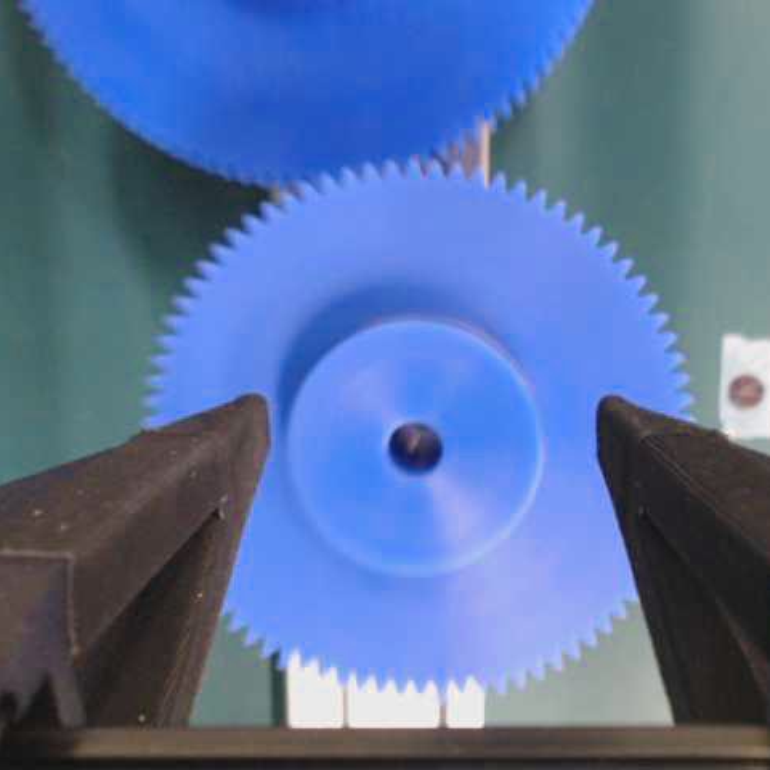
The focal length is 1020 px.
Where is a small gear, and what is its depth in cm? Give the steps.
Position in the image: (417, 441)
Opposite edges: (338, 672), (482, 180)
Apparent span = √((482 − 338)² + (672 − 180)²) = 513 px
Physical span ≈ 12.7 cm
Depth = focal length × physical span ÷ apparent span = 1020 × 12.7 ÷ 513 = 25.3 cm
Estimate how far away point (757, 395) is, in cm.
31.9
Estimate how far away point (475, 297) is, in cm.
24.7
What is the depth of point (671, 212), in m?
0.312
